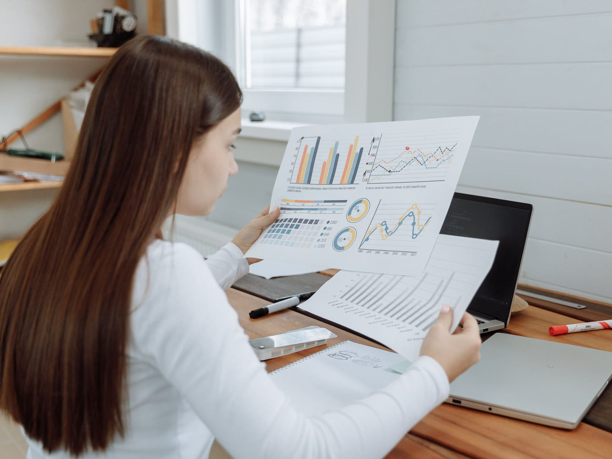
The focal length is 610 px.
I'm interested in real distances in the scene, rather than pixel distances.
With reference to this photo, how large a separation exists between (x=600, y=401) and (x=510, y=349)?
17cm

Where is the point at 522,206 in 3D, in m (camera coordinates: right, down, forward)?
(0.37, -0.04, 1.03)

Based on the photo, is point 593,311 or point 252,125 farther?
point 252,125

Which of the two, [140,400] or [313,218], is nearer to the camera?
[140,400]

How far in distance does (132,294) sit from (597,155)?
44.1 inches

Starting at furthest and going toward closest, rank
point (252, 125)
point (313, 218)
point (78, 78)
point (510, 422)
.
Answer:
point (78, 78) → point (252, 125) → point (313, 218) → point (510, 422)

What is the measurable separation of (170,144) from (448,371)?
0.41 metres

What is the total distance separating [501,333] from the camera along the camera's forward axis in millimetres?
1047

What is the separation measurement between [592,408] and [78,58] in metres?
2.56

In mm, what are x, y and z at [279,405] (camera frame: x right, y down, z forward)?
(-27, 178, 617)

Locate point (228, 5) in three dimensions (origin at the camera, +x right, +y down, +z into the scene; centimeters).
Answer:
(-33, -94, 255)

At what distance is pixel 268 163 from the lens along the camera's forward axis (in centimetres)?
218

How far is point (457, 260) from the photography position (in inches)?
32.9

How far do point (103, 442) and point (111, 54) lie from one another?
216 centimetres

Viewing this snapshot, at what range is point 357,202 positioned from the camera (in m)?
0.92

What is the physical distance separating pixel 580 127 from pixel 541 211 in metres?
0.22

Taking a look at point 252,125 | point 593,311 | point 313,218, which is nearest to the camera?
point 313,218

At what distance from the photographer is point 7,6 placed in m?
2.52

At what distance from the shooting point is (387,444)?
0.66m

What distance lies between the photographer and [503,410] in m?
0.79

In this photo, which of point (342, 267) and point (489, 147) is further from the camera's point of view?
point (489, 147)

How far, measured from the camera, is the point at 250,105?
8.40ft

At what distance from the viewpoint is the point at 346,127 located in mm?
1012
